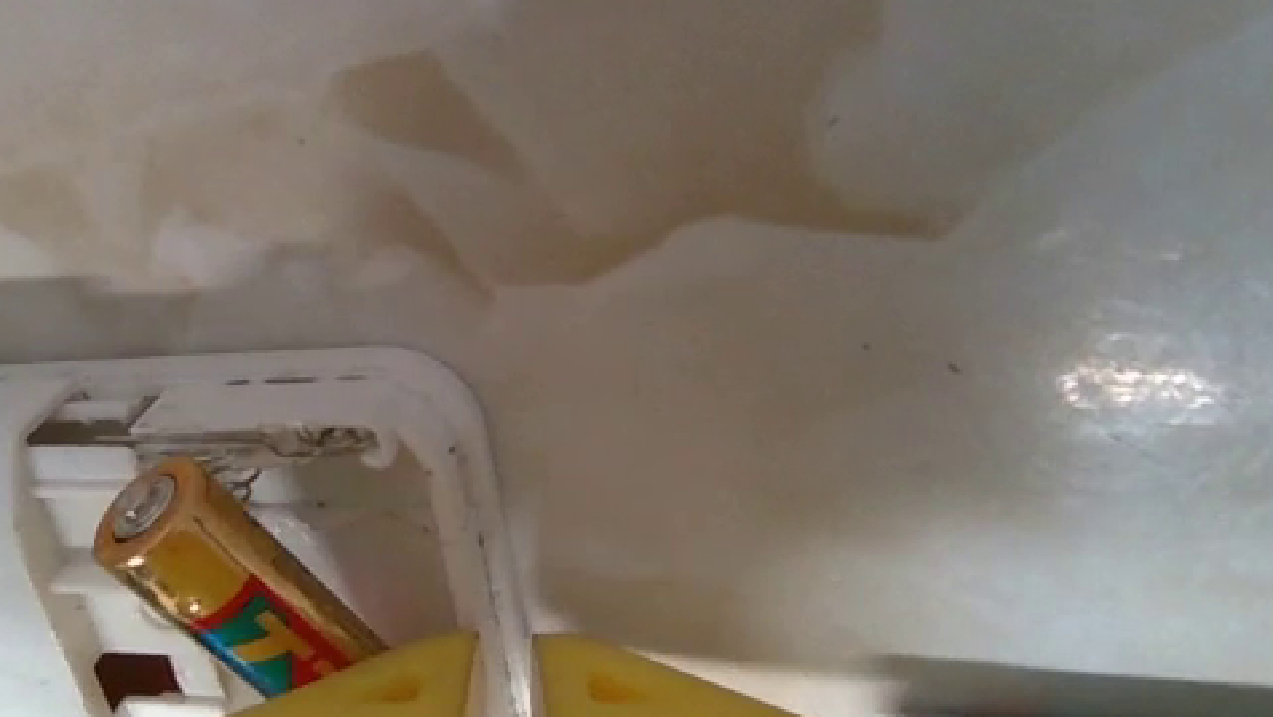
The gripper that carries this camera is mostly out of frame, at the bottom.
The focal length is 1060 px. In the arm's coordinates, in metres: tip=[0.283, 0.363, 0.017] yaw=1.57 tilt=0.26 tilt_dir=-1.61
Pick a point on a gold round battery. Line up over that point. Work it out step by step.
Gold round battery: pixel (207, 568)
Spot straight below the gripper: (527, 626)
Error right in the image ~ -0.020 m
Error up in the image ~ 0.019 m
Image right, in the arm's axes = (cos(yaw), sin(yaw)) = (cos(1.57), sin(1.57)) = (0.001, 1.000)
Image up, in the arm's axes = (-sin(yaw), cos(yaw)) = (-1.000, 0.001)
Move = error right * image right + error up * image up = -0.020 * (0.001, 1.000) + 0.019 * (-1.000, 0.001) = (-0.019, -0.020) m
New position = tip + move = (0.283, 0.363) + (-0.019, -0.020) = (0.264, 0.343) m
Distance to move = sqrt((-0.019)**2 + (-0.020)**2) = 0.028 m
Lined up before moving (within 0.02 m)? 0.028 >= 0.02, so no
